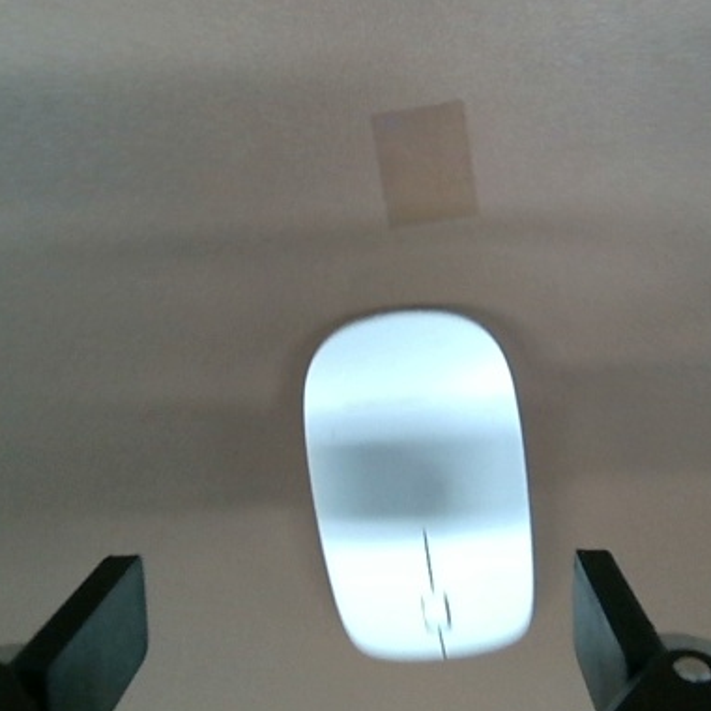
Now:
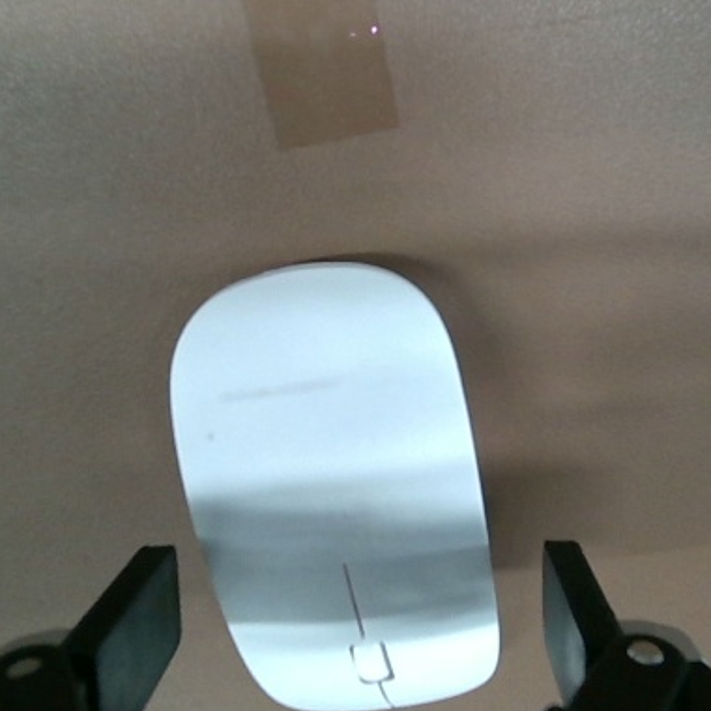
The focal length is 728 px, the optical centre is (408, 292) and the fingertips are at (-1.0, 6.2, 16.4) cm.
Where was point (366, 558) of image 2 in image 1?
[441, 528]
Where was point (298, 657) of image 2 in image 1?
[379, 603]
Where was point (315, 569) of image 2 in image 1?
[402, 536]
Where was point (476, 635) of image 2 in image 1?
[519, 594]
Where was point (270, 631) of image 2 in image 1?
[366, 584]
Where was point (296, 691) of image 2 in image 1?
[374, 636]
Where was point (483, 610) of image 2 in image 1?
[523, 567]
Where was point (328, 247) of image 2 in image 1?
[420, 297]
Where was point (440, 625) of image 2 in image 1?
[491, 580]
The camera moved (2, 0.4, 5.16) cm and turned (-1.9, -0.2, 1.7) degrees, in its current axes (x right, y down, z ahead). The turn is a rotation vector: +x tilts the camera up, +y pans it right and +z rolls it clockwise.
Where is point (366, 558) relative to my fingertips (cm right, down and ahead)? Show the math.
Same point in image 1: (441, 528)
Lens distortion: small
With the camera's turn undone = (441, 528) rotated by (1.9, 0.2, -1.7) degrees = (450, 501)
Shift in x = 450 - 366 = 84 px
Pixels from centre = 450 - 408 = 42 px
Depth = (focal length × move right - pixels from centre × move ahead) / shift = (728 × 2 - 42 × 5.16) / 84 = (1456 - 216.72) / 84 = 1239.28 / 84 = 14.8 cm
Right of the camera = (x - centre x) × depth / focal length = (366 - 408) × 14.8 / 728 = -0.9 cm
Down from the camera = (y - centre y) × depth / focal length = (558 - 292) × 14.8 / 728 = 5.4 cm
From the fingertips = (right, down, depth) - fingertips = (-0.9, 5.4, 14.8) - (-1.0, 6.2, 16.4) = (0.1, -0.8, -1.6) cm
Would the fingertips close on that exact spot? yes
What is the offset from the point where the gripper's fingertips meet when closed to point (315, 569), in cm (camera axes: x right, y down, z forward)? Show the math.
Same point in image 1: (402, 536)
Lens distortion: small
With the camera's turn undone = (402, 536) rotated by (1.9, 0.2, -1.7) degrees = (411, 509)
Shift in x = 411 - 315 = 96 px
Pixels from centre = 411 - 408 = 3 px
Depth = (focal length × move right - pixels from centre × move ahead) / shift = (728 × 2 - 3 × 5.16) / 96 = (1456 - 15.48) / 96 = 1440.52 / 96 = 15.0 cm
Right of the camera = (x - centre x) × depth / focal length = (315 - 408) × 15.0 / 728 = -1.9 cm
Down from the camera = (y - centre y) × depth / focal length = (569 - 292) × 15.0 / 728 = 5.7 cm
From the fingertips = (right, down, depth) - fingertips = (-1.9, 5.7, 15.0) - (-1.0, 6.2, 16.4) = (-0.9, -0.5, -1.4) cm
Would the fingertips close on that exact spot? yes
